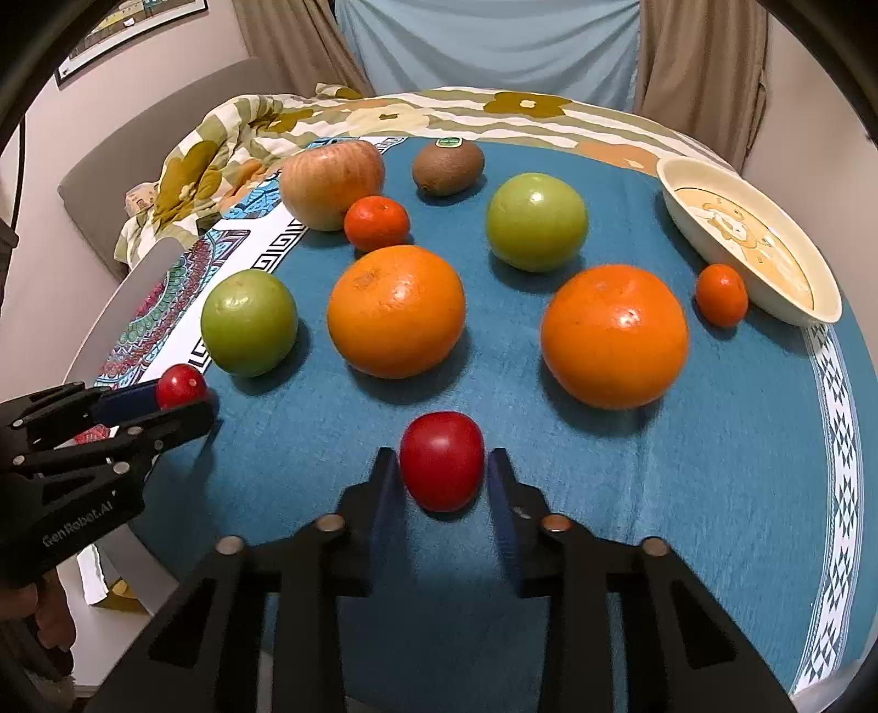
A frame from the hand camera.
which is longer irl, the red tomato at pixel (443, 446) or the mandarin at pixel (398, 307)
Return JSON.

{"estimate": "mandarin"}

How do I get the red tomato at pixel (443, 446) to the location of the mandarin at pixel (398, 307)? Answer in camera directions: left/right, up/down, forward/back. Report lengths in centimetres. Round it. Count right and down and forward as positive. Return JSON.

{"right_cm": -2, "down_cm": -5, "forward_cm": 1}

